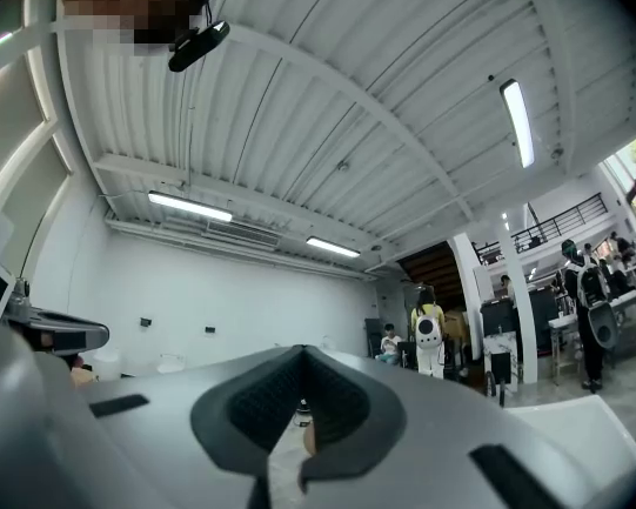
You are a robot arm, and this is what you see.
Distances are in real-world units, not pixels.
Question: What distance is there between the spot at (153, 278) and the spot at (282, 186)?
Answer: 9.2 feet.

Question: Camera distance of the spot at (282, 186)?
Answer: 7.4 feet.

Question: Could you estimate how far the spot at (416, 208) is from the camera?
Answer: 9.0 feet.

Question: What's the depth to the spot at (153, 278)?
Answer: 7.9 feet.

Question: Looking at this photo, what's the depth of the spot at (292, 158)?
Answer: 6.1 feet.

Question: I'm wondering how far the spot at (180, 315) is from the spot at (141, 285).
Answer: 3.0 feet.

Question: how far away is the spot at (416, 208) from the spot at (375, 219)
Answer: 2.3 feet.

